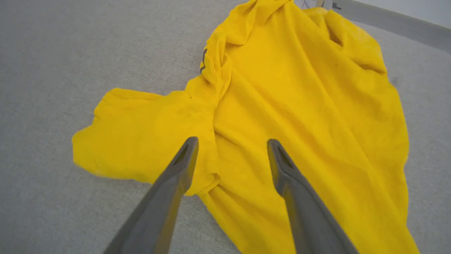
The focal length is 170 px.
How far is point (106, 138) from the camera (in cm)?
16.1
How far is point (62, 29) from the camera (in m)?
0.258
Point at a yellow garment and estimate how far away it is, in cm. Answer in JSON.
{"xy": [291, 85], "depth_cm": 20.9}
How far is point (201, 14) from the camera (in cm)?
27.1
